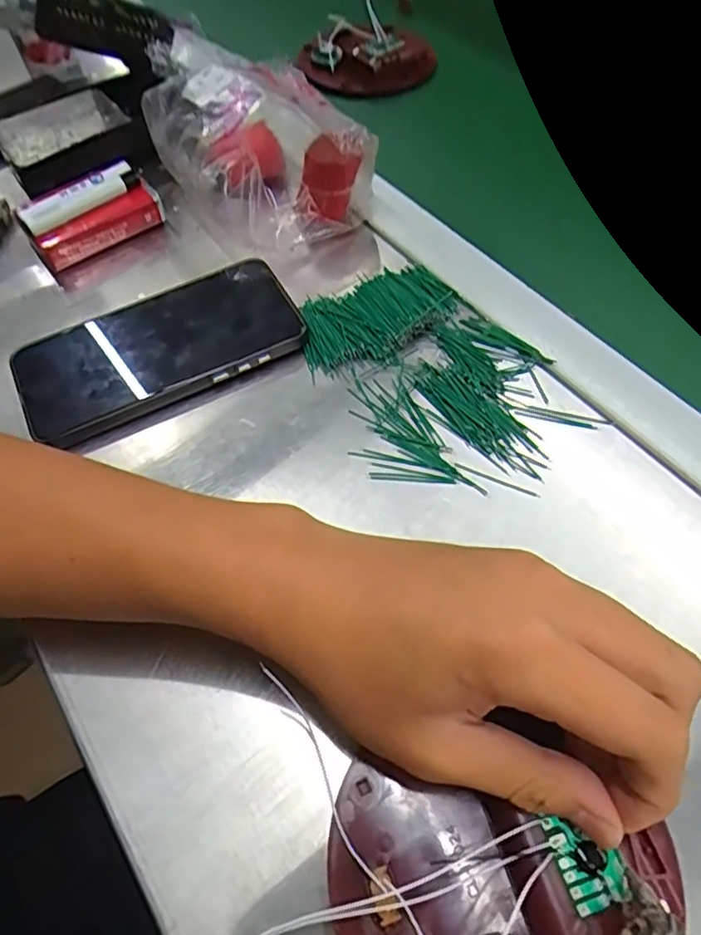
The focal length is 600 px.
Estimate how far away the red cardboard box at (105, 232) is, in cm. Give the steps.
Edges: (42, 260), (159, 198)
Physical span ≈ 9.0 cm
Span in the image = sqrt((159 - 42)^2 + (260 - 198)^2) = 132 px
Depth = focal length * physical span / span in the image = 600 * 9.0 / 132 = 40.9 cm
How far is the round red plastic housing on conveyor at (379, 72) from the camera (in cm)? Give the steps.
Edges: (295, 65), (437, 60)
Physical span ≈ 12.4 cm
Span in the image = sqrt((437 - 295)^2 + (65 - 60)^2) = 142 px
Depth = focal length * physical span / span in the image = 600 * 12.4 / 142 = 52.4 cm
